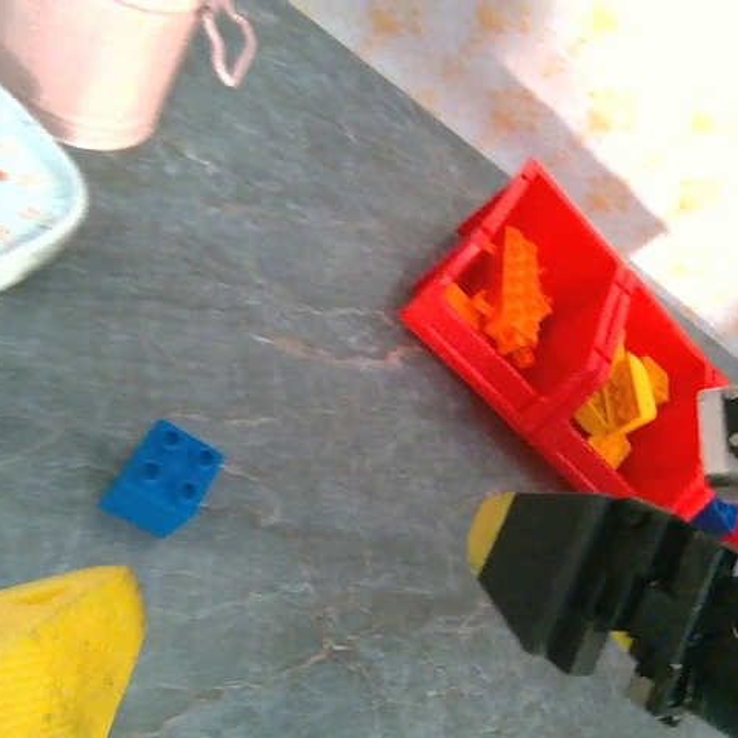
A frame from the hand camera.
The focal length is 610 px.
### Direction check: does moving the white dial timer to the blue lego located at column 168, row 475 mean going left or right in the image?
right

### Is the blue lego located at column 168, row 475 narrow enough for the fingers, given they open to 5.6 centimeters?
yes

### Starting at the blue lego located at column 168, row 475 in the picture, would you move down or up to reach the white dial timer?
up

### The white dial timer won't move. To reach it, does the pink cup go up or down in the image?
down

